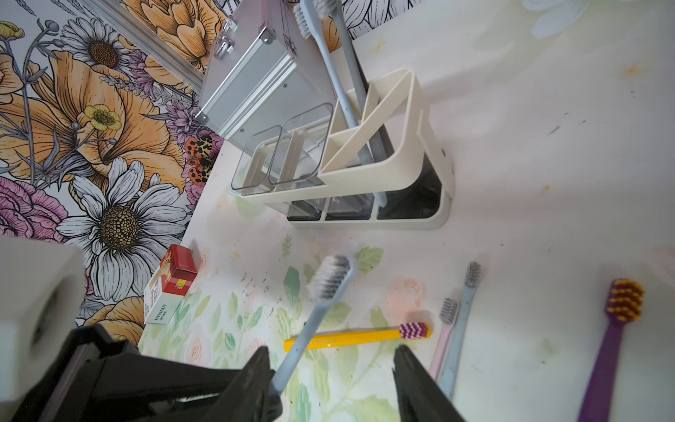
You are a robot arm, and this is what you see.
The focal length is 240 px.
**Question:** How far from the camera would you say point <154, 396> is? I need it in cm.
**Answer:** About 10.9 cm.

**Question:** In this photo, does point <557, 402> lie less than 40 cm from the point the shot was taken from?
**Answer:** yes

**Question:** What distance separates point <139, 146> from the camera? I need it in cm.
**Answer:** About 62.4 cm.

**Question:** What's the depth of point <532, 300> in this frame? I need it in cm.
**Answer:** It's about 17.6 cm away.

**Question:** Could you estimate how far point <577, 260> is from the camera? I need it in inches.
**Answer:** Roughly 6.6 in from the viewpoint.

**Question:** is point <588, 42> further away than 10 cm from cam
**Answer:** yes

